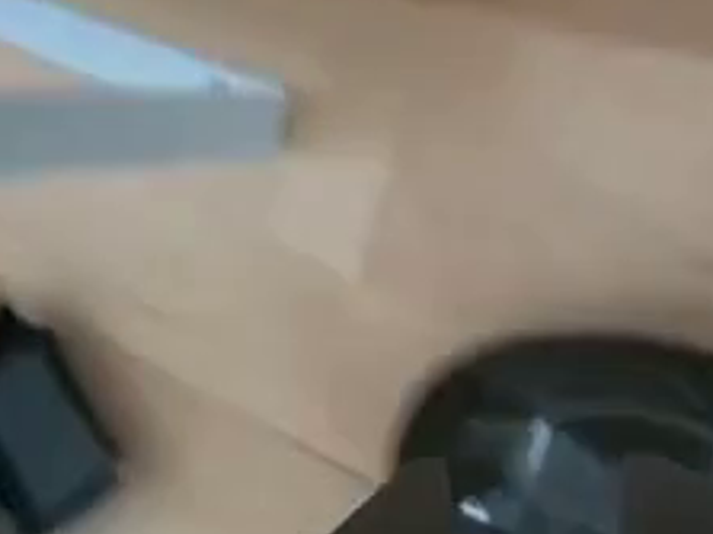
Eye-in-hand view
Could you estimate how far the spot at pixel [673, 382] is from the camera?
a. 19.2 centimeters
b. 9.9 centimeters
Answer: a
Are the camera and the spot at pixel [148, 11] separated by more than 50 centimeters?
a. Yes
b. No
Answer: b
Need to know the nearer one: the spot at pixel [455, 183] or the spot at pixel [593, 401].
a. the spot at pixel [593, 401]
b. the spot at pixel [455, 183]
Answer: a
At what distance from the camera does the spot at pixel [215, 391] appear?
a. 27.4 centimeters
b. 53.3 centimeters
c. 14.1 centimeters
Answer: a
distance the spot at pixel [673, 382] and the spot at pixel [455, 183]
a. 7.0 centimeters
b. 3.0 centimeters
c. 4.5 centimeters
Answer: a
I'm checking: the spot at pixel [621, 346] further than 13 centimeters from the camera?
a. No
b. Yes
Answer: b
Can you tell how far the spot at pixel [561, 97] is from the camera?
a. 22.1 centimeters
b. 47.0 centimeters
Answer: a
